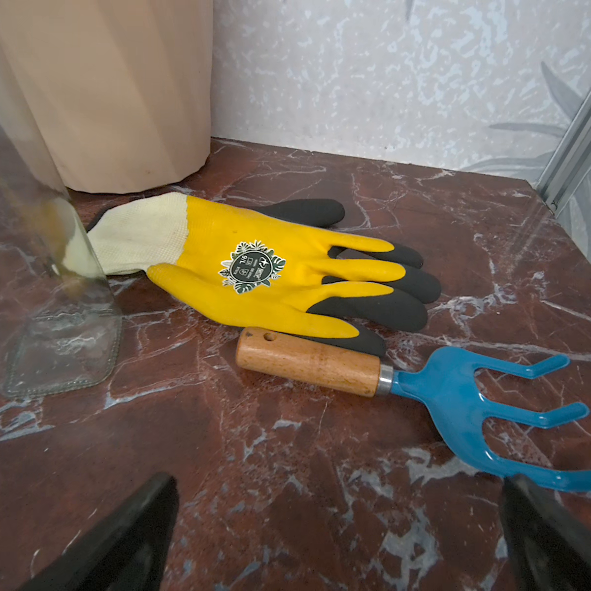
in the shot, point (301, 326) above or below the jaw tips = above
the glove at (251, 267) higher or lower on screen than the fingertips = higher
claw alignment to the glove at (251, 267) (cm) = left by 6.1, up by 0.3
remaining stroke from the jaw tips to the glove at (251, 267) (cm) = 15.0
